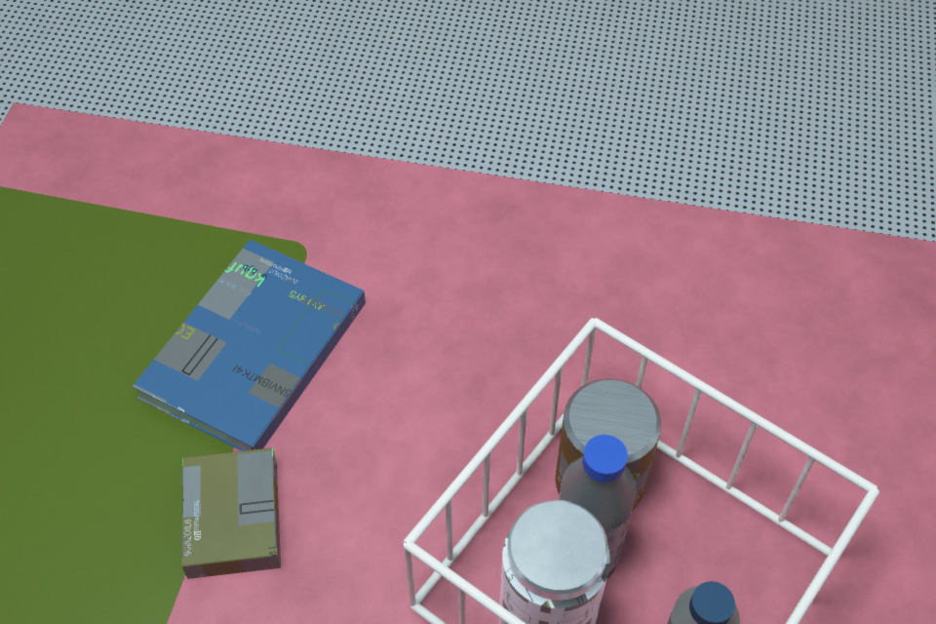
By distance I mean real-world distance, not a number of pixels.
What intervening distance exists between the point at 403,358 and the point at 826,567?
1.347 ft

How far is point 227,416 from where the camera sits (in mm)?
1007

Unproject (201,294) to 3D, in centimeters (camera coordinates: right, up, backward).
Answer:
(-24.5, 1.6, -110.2)

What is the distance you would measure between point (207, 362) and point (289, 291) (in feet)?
0.326

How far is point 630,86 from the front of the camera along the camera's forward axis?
7.828 ft

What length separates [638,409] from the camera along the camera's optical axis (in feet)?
2.983

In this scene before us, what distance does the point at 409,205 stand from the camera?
1.163m

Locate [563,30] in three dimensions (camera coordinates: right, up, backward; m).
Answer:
(0.196, 0.581, -2.475)

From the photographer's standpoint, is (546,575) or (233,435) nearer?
(546,575)

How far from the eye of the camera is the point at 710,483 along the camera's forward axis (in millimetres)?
996

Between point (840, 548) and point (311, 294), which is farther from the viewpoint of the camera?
point (311, 294)

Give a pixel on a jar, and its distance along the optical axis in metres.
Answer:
(555,565), 0.796 metres

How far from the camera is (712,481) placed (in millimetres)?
990

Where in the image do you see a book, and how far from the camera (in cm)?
(251,347), 104.6 cm

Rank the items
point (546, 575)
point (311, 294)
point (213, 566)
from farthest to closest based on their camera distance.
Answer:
point (311, 294) → point (213, 566) → point (546, 575)

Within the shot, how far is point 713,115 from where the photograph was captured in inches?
92.18

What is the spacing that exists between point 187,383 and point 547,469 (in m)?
0.315

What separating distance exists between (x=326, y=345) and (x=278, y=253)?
11.1 centimetres

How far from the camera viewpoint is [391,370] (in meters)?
1.057
